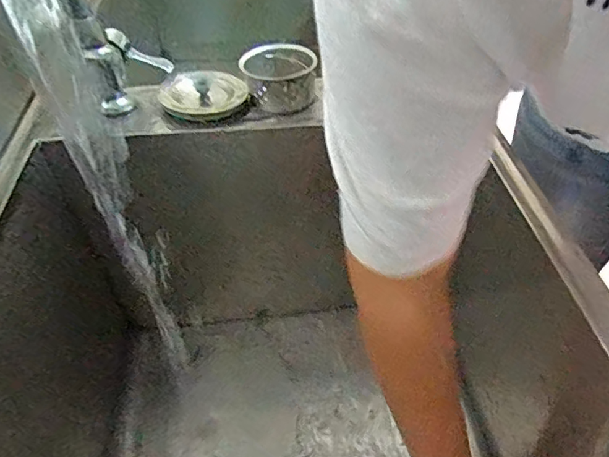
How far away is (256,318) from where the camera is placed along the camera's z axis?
662mm

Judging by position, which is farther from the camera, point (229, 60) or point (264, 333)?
point (229, 60)

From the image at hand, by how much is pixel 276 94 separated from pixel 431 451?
1.193 ft

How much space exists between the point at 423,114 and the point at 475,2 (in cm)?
5.8

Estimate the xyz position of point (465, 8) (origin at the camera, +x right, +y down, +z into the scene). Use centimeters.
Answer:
(6.6, -8.7, 20.4)

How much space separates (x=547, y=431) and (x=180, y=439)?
1.272ft

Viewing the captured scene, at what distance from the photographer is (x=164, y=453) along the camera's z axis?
53.3 centimetres

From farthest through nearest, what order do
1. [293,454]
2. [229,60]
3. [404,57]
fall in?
[229,60], [293,454], [404,57]

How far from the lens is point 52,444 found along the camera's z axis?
1.661 ft

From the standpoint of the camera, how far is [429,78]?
23.5cm

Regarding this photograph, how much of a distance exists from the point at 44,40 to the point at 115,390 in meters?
0.387

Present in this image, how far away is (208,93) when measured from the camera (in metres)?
0.527

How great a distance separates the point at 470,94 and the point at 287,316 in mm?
477

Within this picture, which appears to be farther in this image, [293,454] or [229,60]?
[229,60]

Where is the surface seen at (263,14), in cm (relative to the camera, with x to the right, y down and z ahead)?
(-6.8, -40.8, 104.8)

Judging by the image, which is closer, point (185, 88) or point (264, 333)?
point (185, 88)

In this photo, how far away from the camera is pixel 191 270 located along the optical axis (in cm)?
58.8

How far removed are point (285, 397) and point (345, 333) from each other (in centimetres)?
11.5

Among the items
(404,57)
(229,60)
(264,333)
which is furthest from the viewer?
(229,60)

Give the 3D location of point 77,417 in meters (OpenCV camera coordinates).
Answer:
(-0.233, 0.201, 0.533)

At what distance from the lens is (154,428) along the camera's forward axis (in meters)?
0.557

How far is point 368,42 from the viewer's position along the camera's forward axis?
0.768 ft

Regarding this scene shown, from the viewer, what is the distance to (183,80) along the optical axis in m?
0.535
